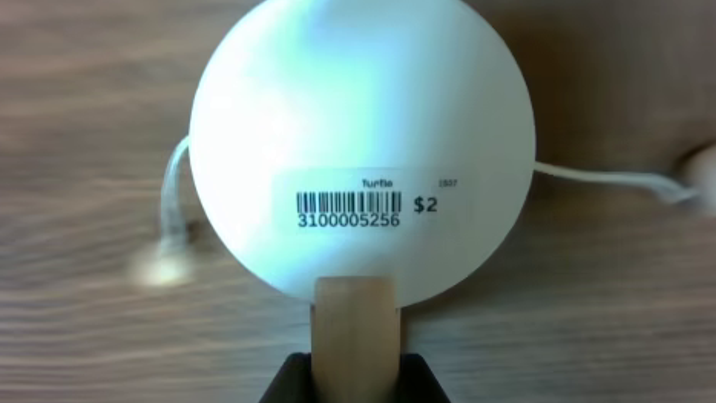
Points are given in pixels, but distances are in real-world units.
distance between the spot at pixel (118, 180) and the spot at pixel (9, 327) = 2.3 in
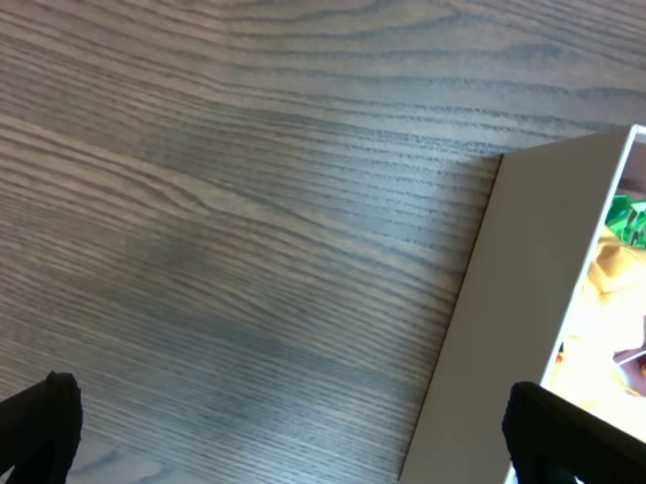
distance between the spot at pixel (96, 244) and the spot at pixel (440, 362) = 7.7 in
